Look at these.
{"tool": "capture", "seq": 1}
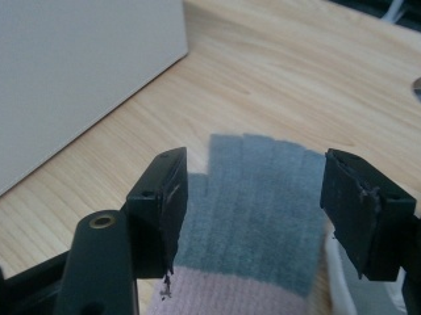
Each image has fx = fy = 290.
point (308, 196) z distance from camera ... 18.6 cm
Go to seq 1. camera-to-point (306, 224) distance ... 17.6 cm
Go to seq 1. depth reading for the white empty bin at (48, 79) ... 18.8 cm
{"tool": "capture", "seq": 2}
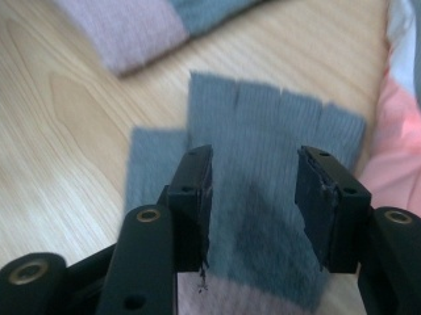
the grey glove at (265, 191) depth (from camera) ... 11.6 cm
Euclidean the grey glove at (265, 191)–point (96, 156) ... 9.3 cm
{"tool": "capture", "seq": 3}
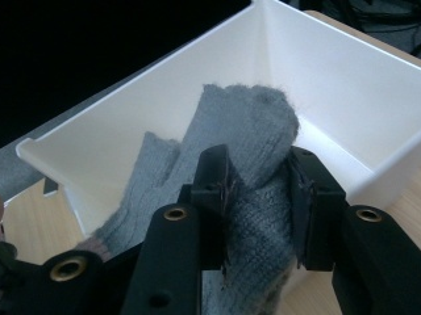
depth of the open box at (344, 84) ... 27.3 cm
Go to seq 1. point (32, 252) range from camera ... 18.5 cm
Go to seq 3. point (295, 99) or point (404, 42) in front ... Point (295, 99)
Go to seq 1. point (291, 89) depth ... 25.7 cm
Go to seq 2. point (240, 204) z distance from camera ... 11.4 cm
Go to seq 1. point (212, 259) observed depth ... 16.6 cm
